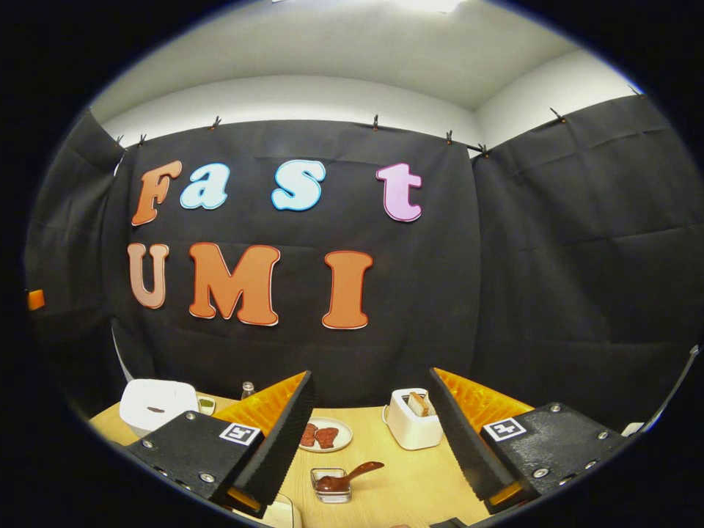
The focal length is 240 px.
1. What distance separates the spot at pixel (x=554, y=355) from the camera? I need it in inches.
18.5 inches
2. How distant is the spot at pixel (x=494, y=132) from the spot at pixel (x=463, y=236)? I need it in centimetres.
121.5 centimetres
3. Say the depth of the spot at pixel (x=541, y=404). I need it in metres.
0.426 metres
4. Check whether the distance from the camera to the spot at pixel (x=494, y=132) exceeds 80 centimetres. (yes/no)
Yes
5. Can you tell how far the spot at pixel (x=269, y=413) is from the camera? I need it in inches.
3.5 inches
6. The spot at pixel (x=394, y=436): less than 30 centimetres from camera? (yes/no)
No
